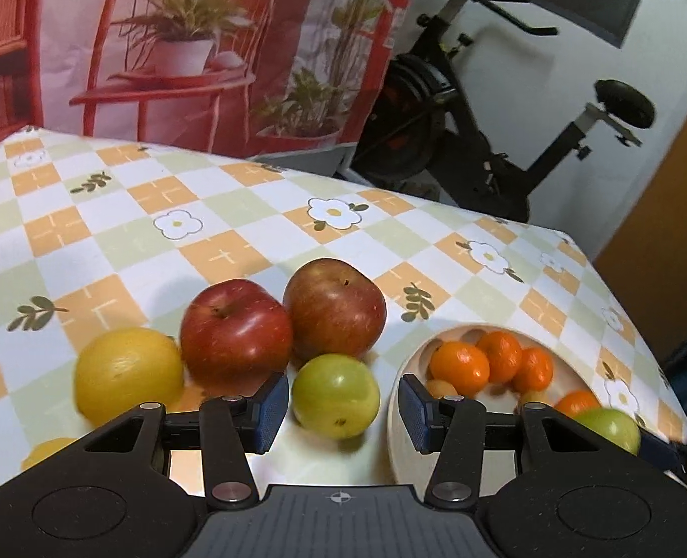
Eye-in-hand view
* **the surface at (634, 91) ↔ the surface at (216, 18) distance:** 40 in
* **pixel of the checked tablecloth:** (149, 235)
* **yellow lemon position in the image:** (129, 373)
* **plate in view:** true
